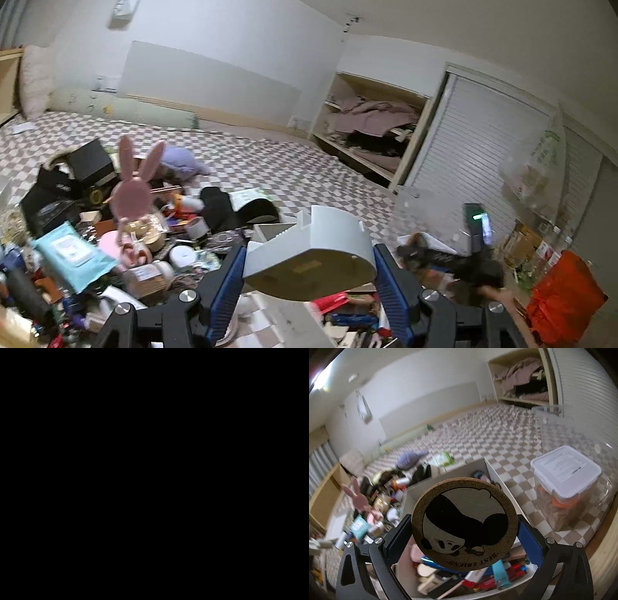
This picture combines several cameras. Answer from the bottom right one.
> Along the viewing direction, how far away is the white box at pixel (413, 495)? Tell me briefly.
Maybe 34.5 centimetres.
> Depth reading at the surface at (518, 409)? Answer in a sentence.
The surface at (518, 409) sits about 86.3 centimetres away.
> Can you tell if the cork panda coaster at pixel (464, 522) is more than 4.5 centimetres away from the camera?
Yes.
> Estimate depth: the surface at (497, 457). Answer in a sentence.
That's 49.9 centimetres.
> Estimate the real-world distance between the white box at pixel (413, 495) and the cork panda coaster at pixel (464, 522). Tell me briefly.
Approximately 30.1 centimetres.
